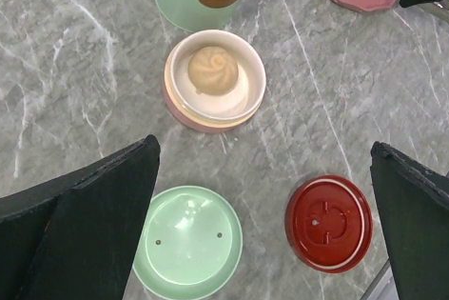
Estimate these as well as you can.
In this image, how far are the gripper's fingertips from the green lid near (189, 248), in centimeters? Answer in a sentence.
Measured from the fingertips, the green lid near (189, 248) is 29.4 centimetres away.
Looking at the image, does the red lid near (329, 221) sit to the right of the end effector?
Yes.
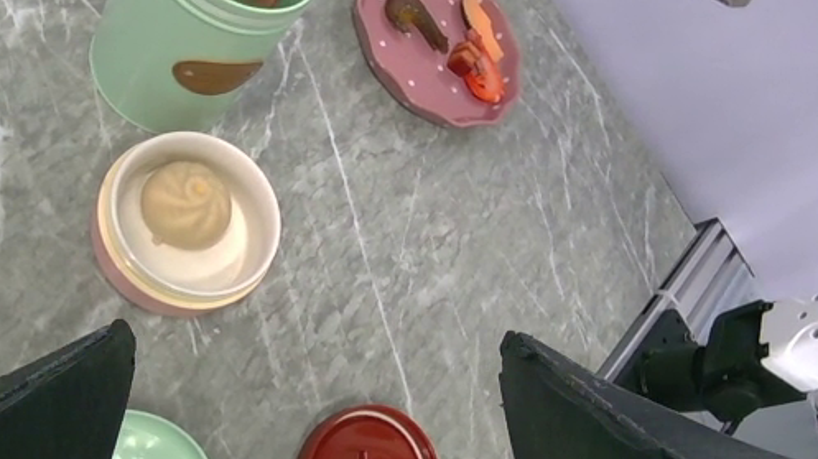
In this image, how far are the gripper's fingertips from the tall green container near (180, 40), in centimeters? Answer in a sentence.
Measured from the fingertips, the tall green container near (180, 40) is 27.0 centimetres away.
